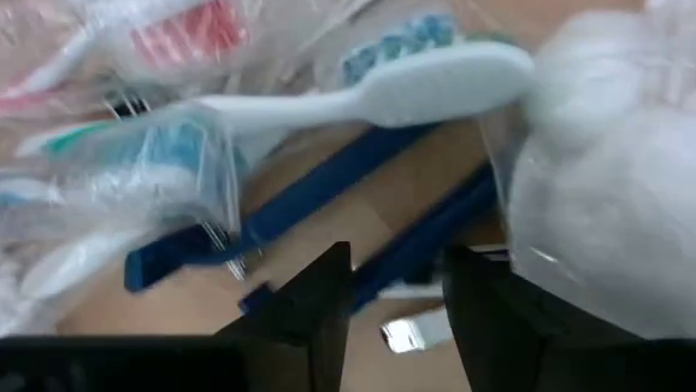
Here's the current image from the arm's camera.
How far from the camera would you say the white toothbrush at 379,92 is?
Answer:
7.4 centimetres
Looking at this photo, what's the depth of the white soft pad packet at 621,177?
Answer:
7.0 centimetres
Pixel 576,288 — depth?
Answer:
7.9 centimetres
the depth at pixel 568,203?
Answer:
7.7 centimetres
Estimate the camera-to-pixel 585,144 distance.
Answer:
7.5 centimetres
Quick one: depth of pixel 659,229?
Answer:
6.7 centimetres
